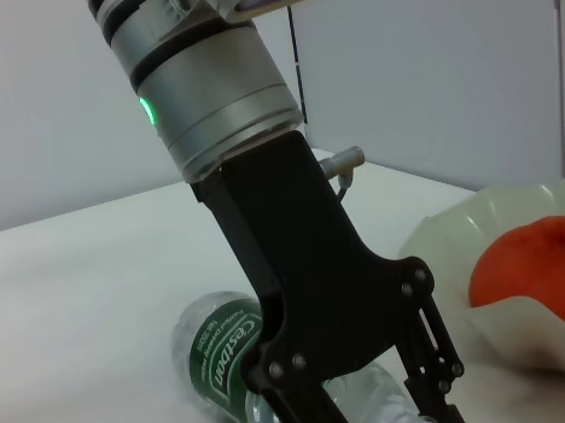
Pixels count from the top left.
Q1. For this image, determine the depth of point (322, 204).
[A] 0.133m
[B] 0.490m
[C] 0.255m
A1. C

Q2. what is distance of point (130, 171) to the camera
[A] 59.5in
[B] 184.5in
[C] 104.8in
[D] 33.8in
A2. D

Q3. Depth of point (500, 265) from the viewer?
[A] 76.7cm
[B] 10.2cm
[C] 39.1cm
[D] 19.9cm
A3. C

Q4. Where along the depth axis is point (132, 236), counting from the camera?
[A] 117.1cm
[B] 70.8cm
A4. B

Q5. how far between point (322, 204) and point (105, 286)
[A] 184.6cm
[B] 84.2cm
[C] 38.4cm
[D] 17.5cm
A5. C

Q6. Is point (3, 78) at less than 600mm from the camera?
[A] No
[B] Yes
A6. A

